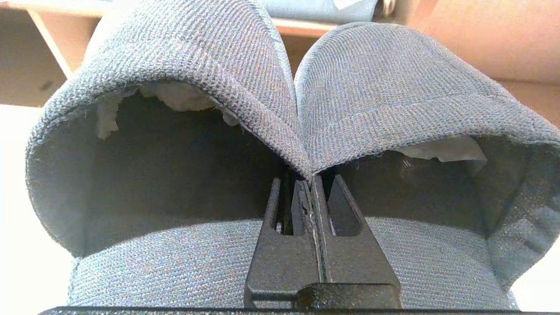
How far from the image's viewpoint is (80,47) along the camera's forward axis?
26.80 inches
